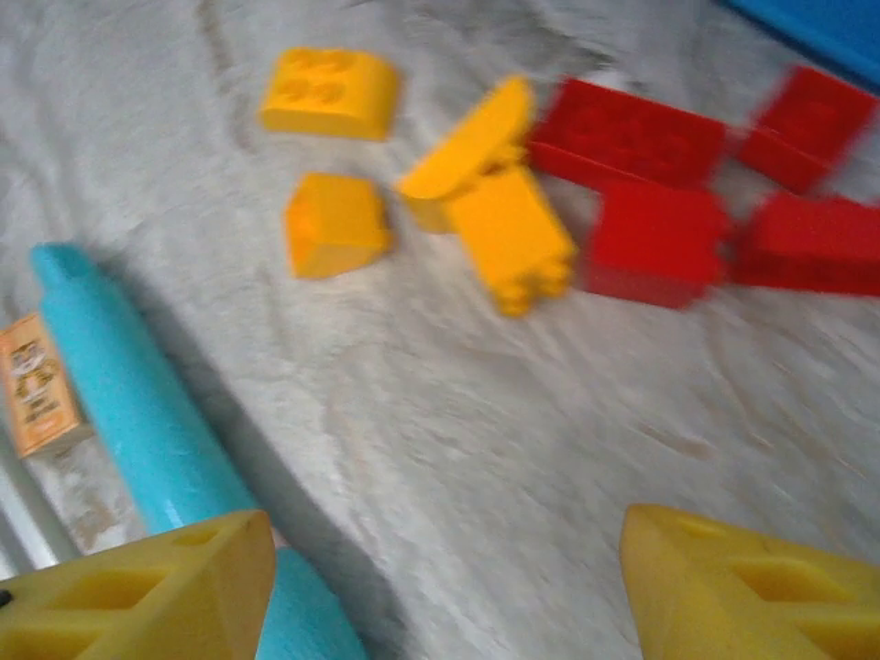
If objects are stored in an array ordered by image column, with index 0 at the left, which gets index 0: the red lego near <802, 134> or the yellow lego near <337, 92>?
the yellow lego
Swiping the red lego near <802, 134> toward the gripper: right or left, from the camera's view?
left
